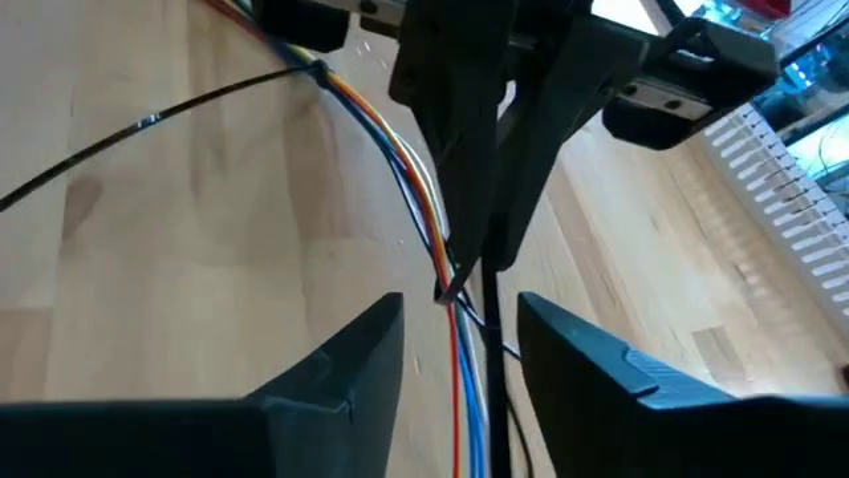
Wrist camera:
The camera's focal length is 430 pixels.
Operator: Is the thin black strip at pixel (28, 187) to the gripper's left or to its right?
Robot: Confirmed: left.
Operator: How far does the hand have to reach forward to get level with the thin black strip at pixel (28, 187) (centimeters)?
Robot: About 6.3 centimeters along the axis.
